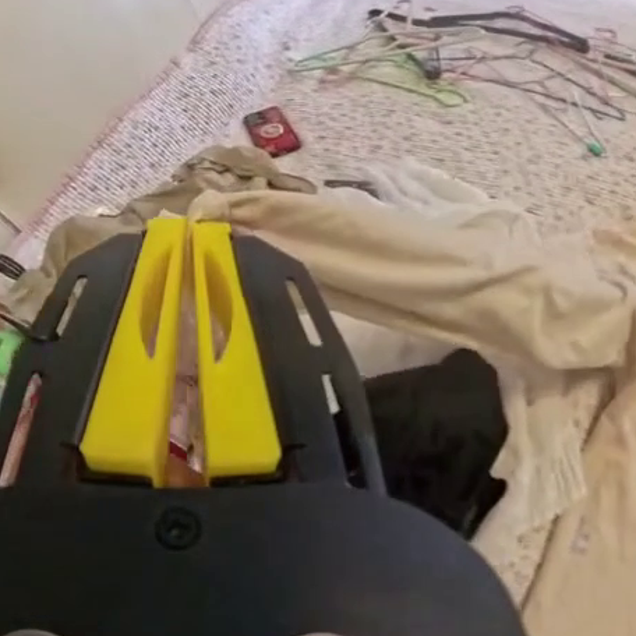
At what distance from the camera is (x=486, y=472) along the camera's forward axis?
0.38m

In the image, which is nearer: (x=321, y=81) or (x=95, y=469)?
(x=95, y=469)

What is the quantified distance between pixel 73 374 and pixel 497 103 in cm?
87.7

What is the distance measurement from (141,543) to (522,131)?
83.2 centimetres

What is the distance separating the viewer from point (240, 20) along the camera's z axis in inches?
30.44

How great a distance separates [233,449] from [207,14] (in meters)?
1.01

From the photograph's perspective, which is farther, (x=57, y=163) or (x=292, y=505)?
(x=57, y=163)

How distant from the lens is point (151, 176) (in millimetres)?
655

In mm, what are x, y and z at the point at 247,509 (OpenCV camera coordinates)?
(-9, 29, 56)

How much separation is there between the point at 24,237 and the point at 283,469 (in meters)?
0.71

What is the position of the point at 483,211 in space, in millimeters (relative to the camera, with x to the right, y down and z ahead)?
(241, -136, 539)

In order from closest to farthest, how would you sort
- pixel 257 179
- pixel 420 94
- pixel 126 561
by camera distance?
1. pixel 126 561
2. pixel 257 179
3. pixel 420 94

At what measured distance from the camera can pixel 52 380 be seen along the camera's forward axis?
0.07m

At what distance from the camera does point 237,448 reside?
69mm

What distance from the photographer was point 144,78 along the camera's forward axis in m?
0.64

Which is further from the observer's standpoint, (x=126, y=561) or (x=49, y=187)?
(x=49, y=187)

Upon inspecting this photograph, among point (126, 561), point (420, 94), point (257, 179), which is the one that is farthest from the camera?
point (420, 94)

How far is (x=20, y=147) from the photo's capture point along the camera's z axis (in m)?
0.49

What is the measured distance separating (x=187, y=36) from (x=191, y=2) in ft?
0.33

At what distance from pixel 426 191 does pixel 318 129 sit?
280 millimetres

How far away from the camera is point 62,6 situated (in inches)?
17.75

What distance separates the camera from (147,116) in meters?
0.66

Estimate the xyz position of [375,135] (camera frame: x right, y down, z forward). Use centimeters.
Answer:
(12.3, -33.0, 69.7)
